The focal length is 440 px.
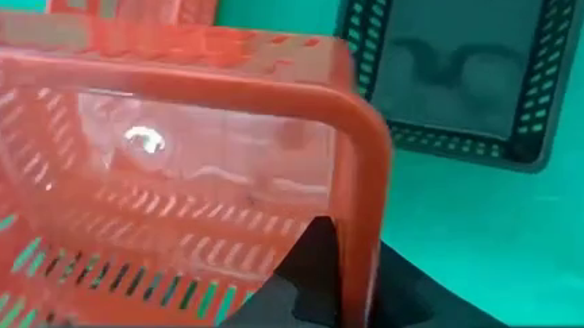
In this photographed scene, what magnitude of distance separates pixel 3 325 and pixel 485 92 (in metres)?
0.255

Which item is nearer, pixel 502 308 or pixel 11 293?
pixel 11 293

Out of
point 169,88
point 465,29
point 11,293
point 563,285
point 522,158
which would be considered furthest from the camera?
point 465,29

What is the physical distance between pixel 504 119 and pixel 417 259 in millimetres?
97

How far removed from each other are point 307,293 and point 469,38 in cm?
23.6

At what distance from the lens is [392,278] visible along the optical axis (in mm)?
73

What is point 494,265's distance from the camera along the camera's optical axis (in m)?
0.248

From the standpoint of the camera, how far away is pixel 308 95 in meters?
0.063

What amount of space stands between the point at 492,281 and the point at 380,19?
6.65 inches

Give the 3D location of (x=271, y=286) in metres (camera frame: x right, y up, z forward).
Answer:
(-0.003, -0.020, 0.071)

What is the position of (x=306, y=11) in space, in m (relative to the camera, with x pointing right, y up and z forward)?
(0.010, 0.105, 0.300)

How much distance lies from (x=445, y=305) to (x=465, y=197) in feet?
0.682

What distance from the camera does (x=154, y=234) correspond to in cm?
16.9

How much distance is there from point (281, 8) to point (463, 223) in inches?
7.37

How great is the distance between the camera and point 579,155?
0.234m

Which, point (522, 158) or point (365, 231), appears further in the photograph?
point (522, 158)

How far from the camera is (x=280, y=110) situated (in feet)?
0.210

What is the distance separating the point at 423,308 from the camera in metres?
0.063

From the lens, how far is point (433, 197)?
263mm

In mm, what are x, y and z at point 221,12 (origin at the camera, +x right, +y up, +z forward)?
(-53, 112, 326)

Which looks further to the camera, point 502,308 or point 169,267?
point 502,308

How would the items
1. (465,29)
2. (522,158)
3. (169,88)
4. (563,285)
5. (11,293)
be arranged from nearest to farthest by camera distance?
(169,88)
(11,293)
(522,158)
(563,285)
(465,29)

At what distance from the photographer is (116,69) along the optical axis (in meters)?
0.067
